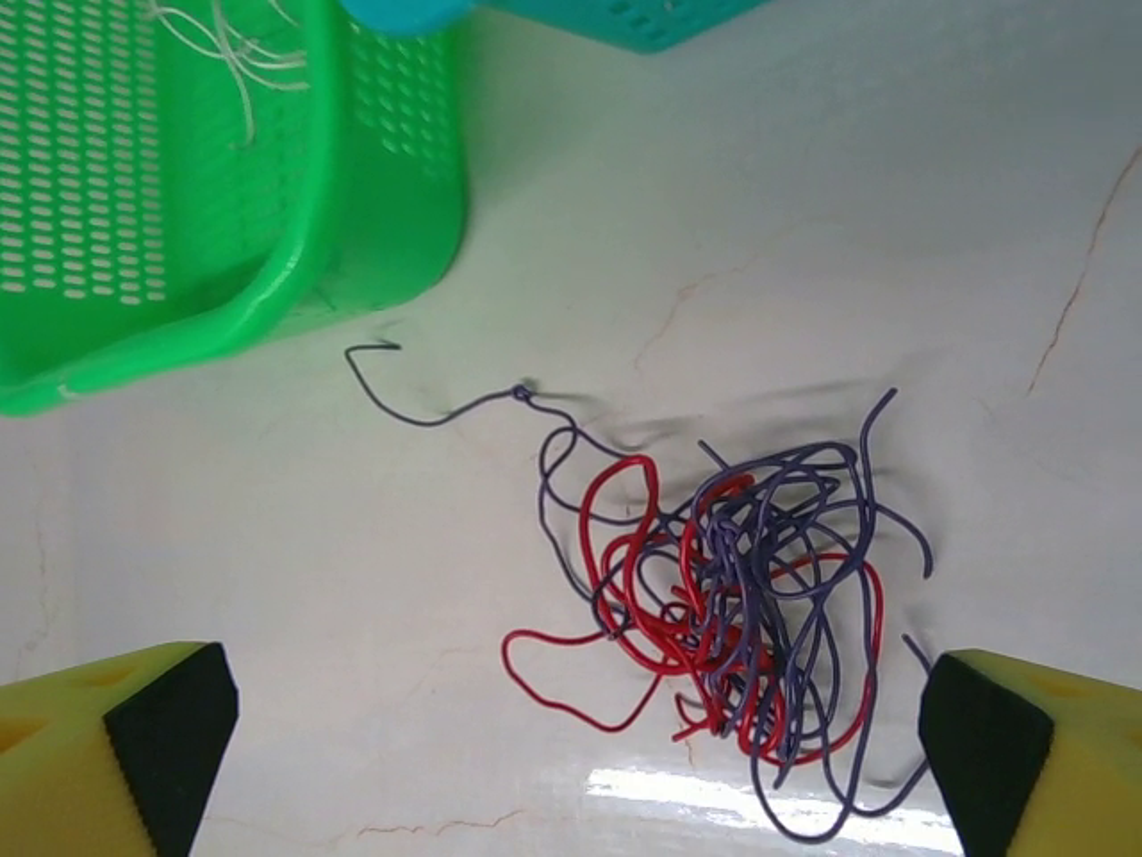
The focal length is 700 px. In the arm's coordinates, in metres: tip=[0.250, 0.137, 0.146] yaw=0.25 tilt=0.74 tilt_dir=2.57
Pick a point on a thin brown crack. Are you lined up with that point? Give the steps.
Thin brown crack: pixel (1112, 200)
Where the gripper would land if lowered vertically: (812, 562)
Gap right in the picture ≈ 0.073 m
Gap up in the picture ≈ 0.094 m
Picture right, in the arm's axes = (cos(yaw), sin(yaw)) = (cos(0.25), sin(0.25)) = (0.969, 0.247)
Picture up, in the arm's axes = (-sin(yaw), cos(yaw)) = (-0.247, 0.969)
Move = gap right × picture right + gap up × picture up = 0.073 × (0.969, 0.247) + 0.094 × (-0.247, 0.969) = (0.048, 0.109) m
New position = tip + move = (0.250, 0.137) + (0.048, 0.109) = (0.298, 0.246) m
Distance to move = √(0.048² + 0.109²) = 0.119 m
Lined up (within 0.02 m)? 0.119 ≥ 0.02, so no
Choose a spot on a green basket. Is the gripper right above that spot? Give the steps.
Green basket: pixel (168, 241)
Where the gripper would land if lowered vertically: (812, 562)
Gap right in the picture ≈ -0.333 m
Gap up in the picture ≈ 0.149 m
Picture right, in the arm's axes = (cos(yaw), sin(yaw)) = (cos(0.25), sin(0.25)) = (0.969, 0.247)
Picture up, in the arm's axes = (-sin(yaw), cos(yaw)) = (-0.247, 0.969)
Move = gap right × picture right + gap up × picture up = -0.333 × (0.969, 0.247) + 0.149 × (-0.247, 0.969) = (-0.359, 0.062) m
New position = tip + move = (0.250, 0.137) + (-0.359, 0.062) = (-0.109, 0.199) m
Distance to move = √((-0.359)² + 0.062²) = 0.364 m
Lined up (within 0.02 m)? 0.364 ≥ 0.02, so no
